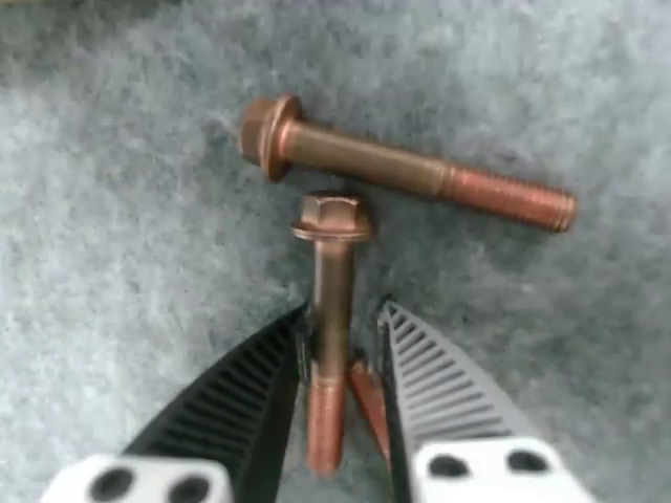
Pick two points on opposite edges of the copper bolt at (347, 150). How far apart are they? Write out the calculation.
Actual size ≈ 6.0 cm
Endpoints: (241, 131), (528, 182)
Size in pixels = √((528 − 241)² + (182 − 131)²) = 291 px
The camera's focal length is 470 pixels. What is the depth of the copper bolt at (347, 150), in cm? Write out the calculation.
Depth = focal length × actual size ÷ size in pixels = 470 × 6.0 ÷ 291 = 9.7 cm
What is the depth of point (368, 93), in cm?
10.0
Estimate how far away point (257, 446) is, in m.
0.085
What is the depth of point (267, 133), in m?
0.099
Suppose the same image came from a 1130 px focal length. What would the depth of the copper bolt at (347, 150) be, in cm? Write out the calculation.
Depth = focal length × actual size ÷ size in pixels = 1130 × 6.0 ÷ 291 = 23.3 cm
